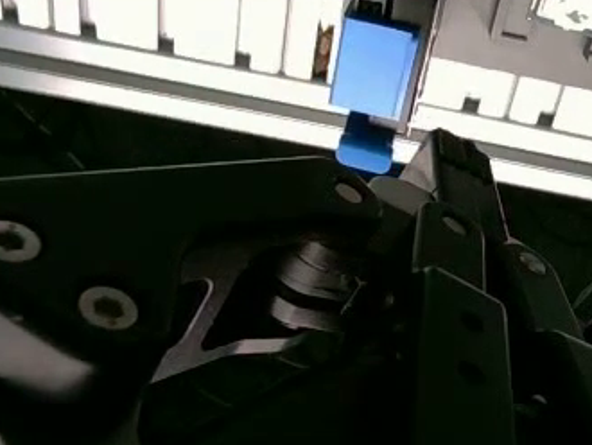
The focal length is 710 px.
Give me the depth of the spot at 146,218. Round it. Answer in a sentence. The camera is 4 in from the spot at 146,218.
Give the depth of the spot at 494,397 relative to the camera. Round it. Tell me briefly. Approximately 3 in.
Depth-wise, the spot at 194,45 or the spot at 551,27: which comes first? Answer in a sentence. The spot at 551,27 is in front.
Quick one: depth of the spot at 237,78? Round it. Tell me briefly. Close to 15 in.
